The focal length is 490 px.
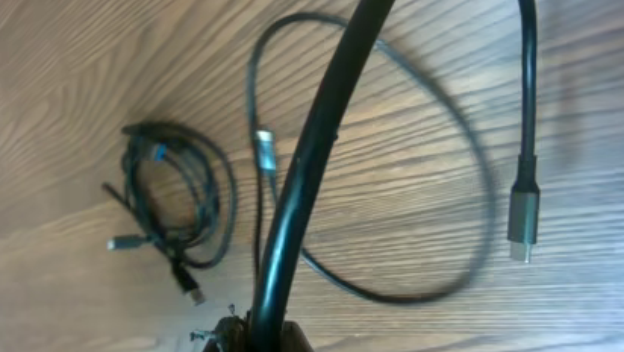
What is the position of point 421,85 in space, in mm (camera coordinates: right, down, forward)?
(62, -52, 285)

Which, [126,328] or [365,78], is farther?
[126,328]

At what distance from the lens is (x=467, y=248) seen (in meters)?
0.308

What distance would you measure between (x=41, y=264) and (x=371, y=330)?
1.552ft

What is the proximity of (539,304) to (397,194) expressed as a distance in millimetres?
102

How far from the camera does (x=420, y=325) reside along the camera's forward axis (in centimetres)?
34.7

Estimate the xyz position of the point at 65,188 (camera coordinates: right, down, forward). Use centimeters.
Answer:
(-27.3, 1.4, 52.3)

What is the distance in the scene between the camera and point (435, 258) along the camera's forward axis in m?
0.322

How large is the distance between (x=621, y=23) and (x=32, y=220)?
62.4 centimetres

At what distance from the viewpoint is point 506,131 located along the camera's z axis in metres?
0.272

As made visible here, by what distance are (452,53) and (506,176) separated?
7.4 centimetres

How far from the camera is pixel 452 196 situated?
30.1 centimetres

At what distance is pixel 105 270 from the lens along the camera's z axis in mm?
540

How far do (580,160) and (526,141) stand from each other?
1.48 inches

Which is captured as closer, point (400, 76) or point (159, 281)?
point (400, 76)

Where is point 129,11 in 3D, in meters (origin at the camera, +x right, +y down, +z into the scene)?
(-0.146, -0.132, 0.379)

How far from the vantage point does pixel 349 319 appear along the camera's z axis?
0.378m

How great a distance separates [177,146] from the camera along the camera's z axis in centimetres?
39.9

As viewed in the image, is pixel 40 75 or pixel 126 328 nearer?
pixel 40 75

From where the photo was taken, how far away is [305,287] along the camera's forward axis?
0.389m

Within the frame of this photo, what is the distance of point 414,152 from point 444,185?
27 millimetres

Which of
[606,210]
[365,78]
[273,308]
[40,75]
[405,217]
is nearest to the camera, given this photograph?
[273,308]

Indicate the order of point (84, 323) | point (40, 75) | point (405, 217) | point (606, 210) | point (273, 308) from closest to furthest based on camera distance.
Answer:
point (273, 308), point (606, 210), point (405, 217), point (40, 75), point (84, 323)
